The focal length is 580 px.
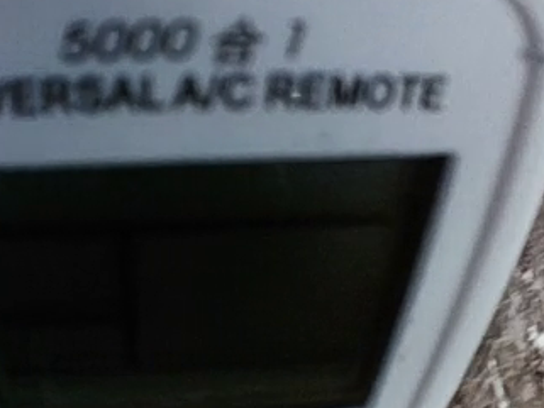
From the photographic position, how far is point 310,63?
35 mm

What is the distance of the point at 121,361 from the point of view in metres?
0.04

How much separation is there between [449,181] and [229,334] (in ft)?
0.07

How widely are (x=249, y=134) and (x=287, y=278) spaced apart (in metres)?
0.01

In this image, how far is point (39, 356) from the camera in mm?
43

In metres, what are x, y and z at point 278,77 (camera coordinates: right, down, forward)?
(0.001, -0.008, 0.035)

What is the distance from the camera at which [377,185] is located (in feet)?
0.13

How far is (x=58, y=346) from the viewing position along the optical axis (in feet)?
0.14

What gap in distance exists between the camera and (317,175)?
0.129ft

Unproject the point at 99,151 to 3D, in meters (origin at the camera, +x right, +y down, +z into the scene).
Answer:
(-0.011, -0.003, 0.035)

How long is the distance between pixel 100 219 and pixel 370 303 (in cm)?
2.2

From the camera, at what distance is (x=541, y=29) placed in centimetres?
3.7

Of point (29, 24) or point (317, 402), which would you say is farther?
point (317, 402)

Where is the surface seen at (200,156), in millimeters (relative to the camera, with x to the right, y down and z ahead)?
(-5, -3, 37)

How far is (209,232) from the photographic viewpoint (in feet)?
0.13

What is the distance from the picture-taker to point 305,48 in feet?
0.11

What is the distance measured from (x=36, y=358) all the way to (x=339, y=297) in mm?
25

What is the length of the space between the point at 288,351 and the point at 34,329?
2.0 centimetres
